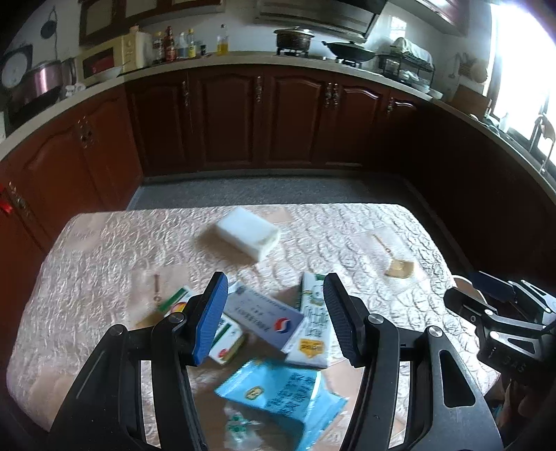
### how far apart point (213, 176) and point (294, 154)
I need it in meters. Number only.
0.53

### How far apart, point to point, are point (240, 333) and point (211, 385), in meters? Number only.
0.08

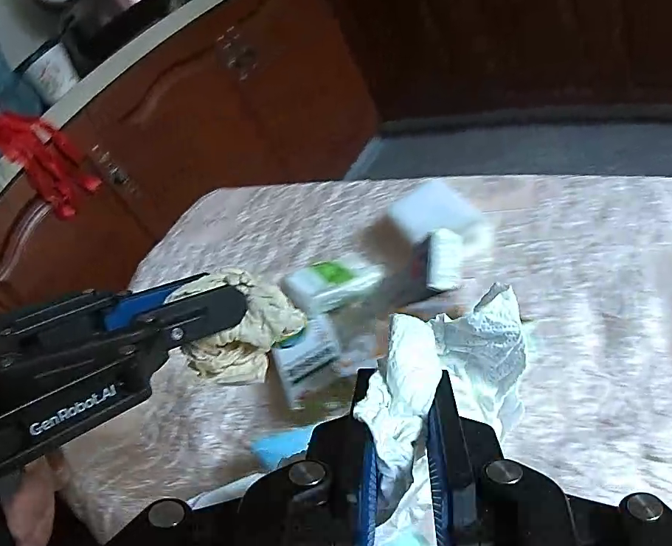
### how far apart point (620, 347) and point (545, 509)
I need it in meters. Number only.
0.23

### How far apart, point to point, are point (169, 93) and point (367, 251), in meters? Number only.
0.72

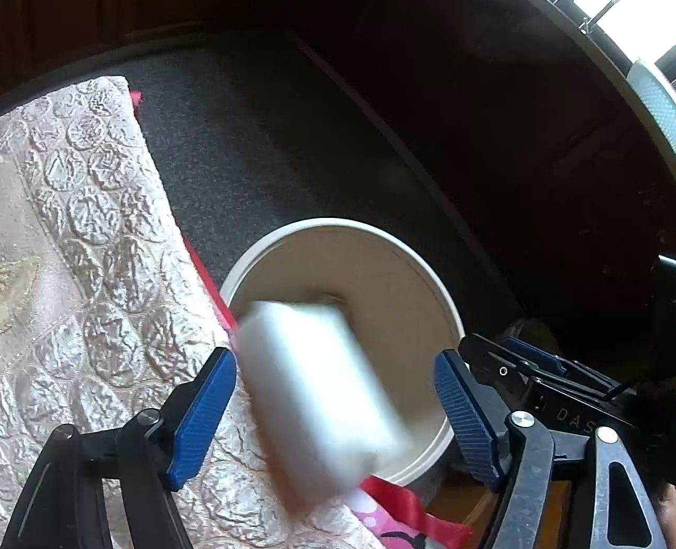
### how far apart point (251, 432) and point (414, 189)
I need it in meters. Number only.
1.08

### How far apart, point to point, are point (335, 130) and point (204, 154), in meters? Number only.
0.48

